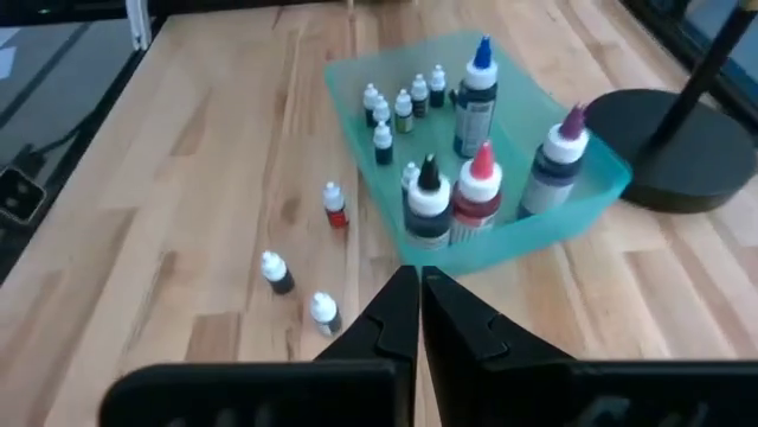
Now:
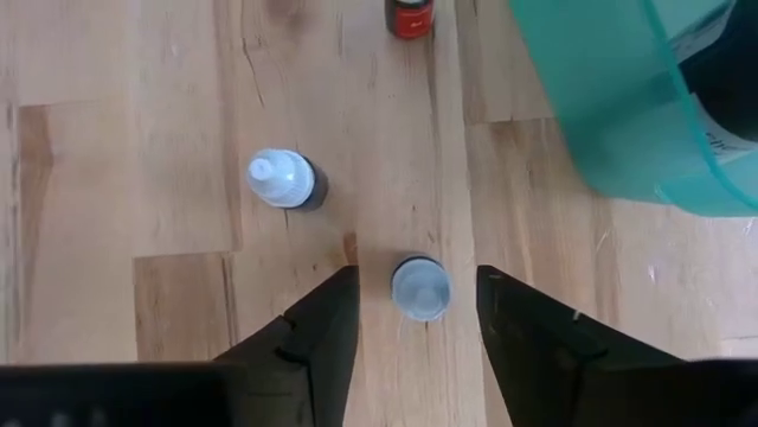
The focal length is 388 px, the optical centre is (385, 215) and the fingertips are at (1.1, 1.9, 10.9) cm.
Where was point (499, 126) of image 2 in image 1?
[373, 258]
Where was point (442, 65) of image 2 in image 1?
[350, 237]
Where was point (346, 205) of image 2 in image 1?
[301, 293]
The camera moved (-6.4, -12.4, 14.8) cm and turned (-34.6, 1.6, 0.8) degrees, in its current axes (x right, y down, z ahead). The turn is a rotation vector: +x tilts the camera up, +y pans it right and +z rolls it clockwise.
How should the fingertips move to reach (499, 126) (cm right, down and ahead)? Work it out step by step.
Same point in image 1: (373, 258)
Lens distortion: small
Corrected for the turn = (373, 258) rotated by (34.6, -1.6, -0.8) degrees = (358, 6)
Parallax in x = 358 - 499 = -141 px
Pixels from centre = 358 - 385 = -27 px
Depth = (focal length * move right - pixels from centre * move ahead) / parallax = (388 * (-6.4) - (-27) * 14.8) / (-141) = (-2483.2 - (-399.6)) / (-141) = -2083.6 / (-141) = 14.8 cm
Right of the camera = (x - centre x) * depth / focal length = (499 - 385) * 14.8 / 388 = 4.3 cm
Down from the camera = (y - centre y) * depth / focal length = (126 - 215) * 14.8 / 388 = -3.4 cm
Offset = (right, down, depth) - fingertips = (4.3, -3.4, 14.8) - (1.1, 1.9, 10.9) = (3.2, -5.3, 3.9) cm
Is that point where the fingertips would close? no
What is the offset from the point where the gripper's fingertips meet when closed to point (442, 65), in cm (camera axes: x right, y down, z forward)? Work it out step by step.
Same point in image 1: (350, 237)
Lens distortion: small
Corrected for the turn = (350, 237) rotated by (34.6, -1.6, -0.8) degrees = (330, -21)
Parallax in x = 330 - 442 = -112 px
Pixels from centre = 330 - 385 = -55 px
Depth = (focal length * move right - pixels from centre * move ahead) / parallax = (388 * (-6.4) - (-55) * 14.8) / (-112) = (-2483.2 - (-814)) / (-112) = -1669.2 / (-112) = 14.9 cm
Right of the camera = (x - centre x) * depth / focal length = (442 - 385) * 14.9 / 388 = 2.2 cm
Down from the camera = (y - centre y) * depth / focal length = (65 - 215) * 14.9 / 388 = -5.8 cm
Offset = (right, down, depth) - fingertips = (2.2, -5.8, 14.9) - (1.1, 1.9, 10.9) = (1.1, -7.7, 4.0) cm
Is that point where the fingertips would close? no
